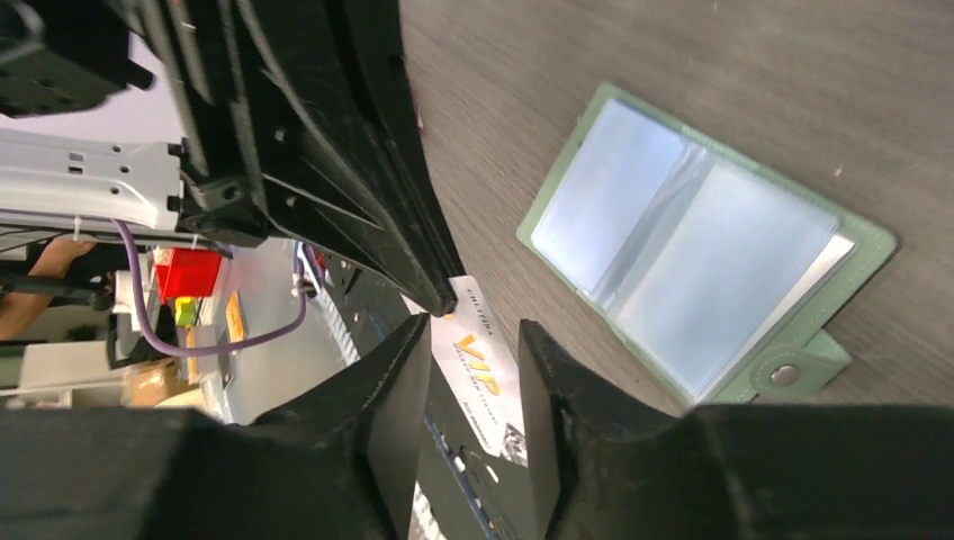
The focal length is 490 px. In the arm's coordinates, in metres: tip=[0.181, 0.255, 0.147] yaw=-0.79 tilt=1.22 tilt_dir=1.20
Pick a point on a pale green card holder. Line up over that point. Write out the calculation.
Pale green card holder: at (710, 255)
Spot straight below the gripper: (662, 333)
Error right in the image ≈ 0.025 m
Error up in the image ≈ 0.034 m
Image right, in the arm's axes = (cos(yaw), sin(yaw)) = (cos(-0.79), sin(-0.79)) = (0.704, -0.710)
Image up, in the arm's axes = (-sin(yaw), cos(yaw)) = (0.710, 0.704)
Move = error right × image right + error up × image up = 0.025 × (0.704, -0.710) + 0.034 × (0.710, 0.704) = (0.042, 0.006) m
Target = tip + move = (0.181, 0.255) + (0.042, 0.006) = (0.223, 0.261) m
Length of the move = √(0.042² + 0.006²) = 0.042 m
Lined up to begin with (within 0.02 m)? 0.042 ≥ 0.02, so no
